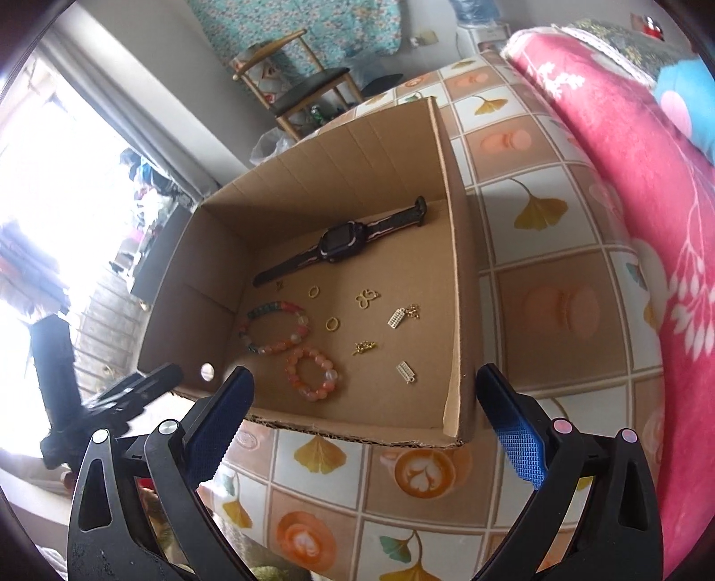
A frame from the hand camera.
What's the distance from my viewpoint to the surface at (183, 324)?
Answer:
25.5 cm
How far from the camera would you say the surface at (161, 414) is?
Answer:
32.4 cm
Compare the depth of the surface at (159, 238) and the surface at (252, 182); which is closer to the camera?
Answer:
The surface at (252, 182)
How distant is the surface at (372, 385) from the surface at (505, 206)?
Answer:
18.6 cm
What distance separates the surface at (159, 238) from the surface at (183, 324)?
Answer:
113.6 cm
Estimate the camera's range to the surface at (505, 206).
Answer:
20.5 cm
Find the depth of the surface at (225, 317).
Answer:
31.3 cm
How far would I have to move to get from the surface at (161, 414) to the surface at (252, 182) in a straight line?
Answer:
38.9 cm
